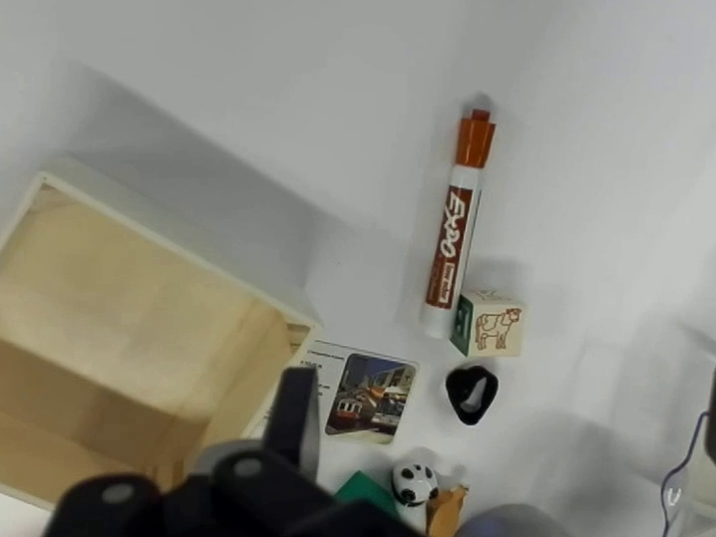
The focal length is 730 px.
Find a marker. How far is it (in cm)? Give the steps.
Position in the image: (453, 229)
Edges: (435, 337), (482, 99)
Span in the image = √((482 - 435)² + (337 - 99)²) = 243 px
Actual span ≈ 12.8 cm
Depth = focal length · actual span / span in the image = 730 · 12.8 / 243 = 38.5 cm
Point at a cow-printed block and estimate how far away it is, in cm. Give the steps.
Position in the image: (493, 327)
Edges: (454, 322), (523, 328)
Span in the image = √((523 - 454)² + (328 - 322)²) = 69 px
Actual span ≈ 3.6 cm
Depth = focal length · actual span / span in the image = 730 · 3.6 / 69 = 38.1 cm
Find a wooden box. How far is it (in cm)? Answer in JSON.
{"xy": [76, 309], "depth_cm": 35.7}
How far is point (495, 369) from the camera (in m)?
0.43
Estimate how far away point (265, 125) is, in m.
0.36
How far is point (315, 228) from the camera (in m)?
0.38
